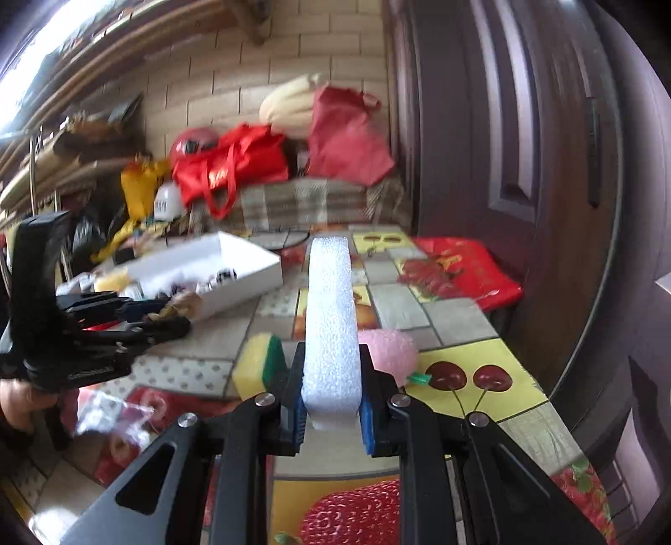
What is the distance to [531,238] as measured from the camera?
0.456 meters

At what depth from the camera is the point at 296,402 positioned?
0.078 metres

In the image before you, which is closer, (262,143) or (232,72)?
(262,143)

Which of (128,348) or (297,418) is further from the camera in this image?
(128,348)

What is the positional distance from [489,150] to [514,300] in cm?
43.0

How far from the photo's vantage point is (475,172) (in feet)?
2.196

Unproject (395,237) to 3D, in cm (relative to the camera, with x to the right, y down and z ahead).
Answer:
(14.3, -10.4, 57.3)

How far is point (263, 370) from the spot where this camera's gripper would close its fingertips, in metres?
0.077

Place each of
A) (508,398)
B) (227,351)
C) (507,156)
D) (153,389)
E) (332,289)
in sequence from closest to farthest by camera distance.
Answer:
(332,289), (508,398), (153,389), (227,351), (507,156)

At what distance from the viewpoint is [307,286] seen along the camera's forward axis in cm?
38.7

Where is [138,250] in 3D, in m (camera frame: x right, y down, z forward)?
(-0.598, -0.102, 0.624)

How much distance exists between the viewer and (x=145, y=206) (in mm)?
839

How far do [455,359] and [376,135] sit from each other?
0.694 metres

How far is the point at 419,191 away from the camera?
735mm

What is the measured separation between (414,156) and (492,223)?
0.327 m

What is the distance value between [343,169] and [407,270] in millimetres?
432

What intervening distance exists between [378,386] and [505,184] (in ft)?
2.267

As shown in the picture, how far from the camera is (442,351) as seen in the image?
9.41 inches

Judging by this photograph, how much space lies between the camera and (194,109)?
2.899 ft

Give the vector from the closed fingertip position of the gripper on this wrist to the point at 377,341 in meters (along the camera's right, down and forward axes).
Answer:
(0.035, 0.010, 0.076)

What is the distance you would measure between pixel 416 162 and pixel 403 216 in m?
0.192

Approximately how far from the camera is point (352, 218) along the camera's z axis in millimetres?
752

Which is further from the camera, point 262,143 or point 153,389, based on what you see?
point 262,143

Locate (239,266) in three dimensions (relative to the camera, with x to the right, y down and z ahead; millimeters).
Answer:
(-171, -31, 451)

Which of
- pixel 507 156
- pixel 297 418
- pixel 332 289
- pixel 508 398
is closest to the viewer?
pixel 297 418

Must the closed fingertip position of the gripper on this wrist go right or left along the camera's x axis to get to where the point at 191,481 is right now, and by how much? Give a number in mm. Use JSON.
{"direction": "left", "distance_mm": 37}

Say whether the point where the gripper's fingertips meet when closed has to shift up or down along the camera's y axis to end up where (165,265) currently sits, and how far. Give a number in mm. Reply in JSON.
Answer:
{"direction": "up", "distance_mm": 72}
